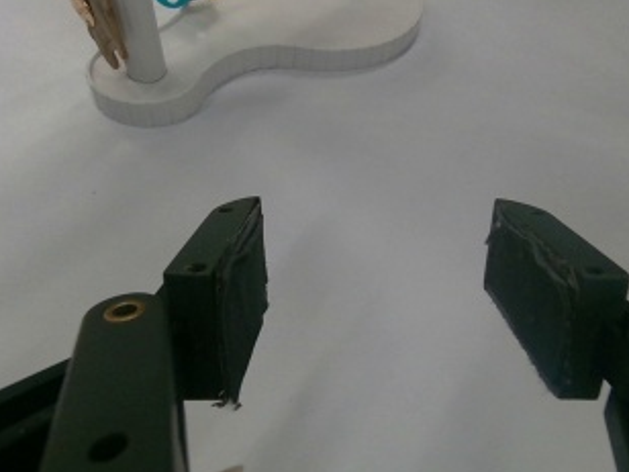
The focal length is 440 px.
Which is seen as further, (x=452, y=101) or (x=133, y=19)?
(x=452, y=101)

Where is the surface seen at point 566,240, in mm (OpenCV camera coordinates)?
(51, 1, 85)

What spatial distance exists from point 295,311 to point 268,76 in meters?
0.153

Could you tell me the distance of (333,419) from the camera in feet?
0.543

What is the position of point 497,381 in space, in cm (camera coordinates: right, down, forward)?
(7.7, 6.1, 17.9)

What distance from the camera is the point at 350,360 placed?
0.587ft

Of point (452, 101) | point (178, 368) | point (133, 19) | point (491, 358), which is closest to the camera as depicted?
point (178, 368)

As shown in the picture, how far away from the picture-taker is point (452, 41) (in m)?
0.314

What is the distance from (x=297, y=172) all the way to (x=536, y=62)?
0.696 ft

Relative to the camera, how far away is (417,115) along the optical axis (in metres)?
0.265

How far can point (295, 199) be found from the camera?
221 mm

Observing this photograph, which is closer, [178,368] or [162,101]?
[178,368]

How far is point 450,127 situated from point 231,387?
0.731ft

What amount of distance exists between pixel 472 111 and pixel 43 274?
24.5cm

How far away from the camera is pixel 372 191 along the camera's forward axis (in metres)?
0.229

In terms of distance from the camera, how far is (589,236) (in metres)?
0.228

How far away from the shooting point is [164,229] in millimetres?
205

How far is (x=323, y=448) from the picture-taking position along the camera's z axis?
160 millimetres

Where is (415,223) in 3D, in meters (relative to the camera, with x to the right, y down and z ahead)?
(0.051, -0.006, 0.220)

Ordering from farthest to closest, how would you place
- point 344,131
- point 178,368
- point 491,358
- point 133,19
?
1. point 344,131
2. point 133,19
3. point 491,358
4. point 178,368

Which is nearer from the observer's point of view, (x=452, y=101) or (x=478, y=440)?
(x=478, y=440)

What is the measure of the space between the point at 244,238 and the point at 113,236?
0.423 feet

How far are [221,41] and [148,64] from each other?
0.050m
